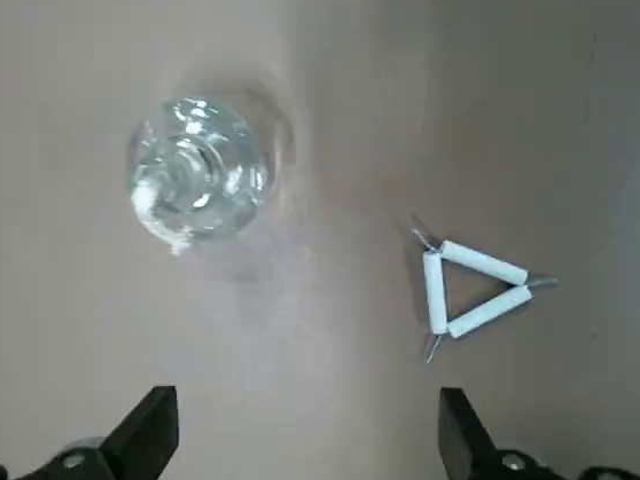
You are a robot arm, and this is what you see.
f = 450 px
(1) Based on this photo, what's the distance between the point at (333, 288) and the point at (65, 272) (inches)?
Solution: It comes to 7.4 inches.
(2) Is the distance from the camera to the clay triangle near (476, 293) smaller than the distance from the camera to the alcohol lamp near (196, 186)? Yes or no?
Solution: no
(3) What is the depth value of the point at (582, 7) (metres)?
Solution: The depth is 0.241 metres.
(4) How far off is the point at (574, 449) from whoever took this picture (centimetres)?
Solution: I'd say 30.7 centimetres.
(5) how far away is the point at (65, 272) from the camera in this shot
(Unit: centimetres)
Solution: The camera is 31.6 centimetres from the point at (65, 272).
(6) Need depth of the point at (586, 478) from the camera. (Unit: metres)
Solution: 0.089 metres or so.
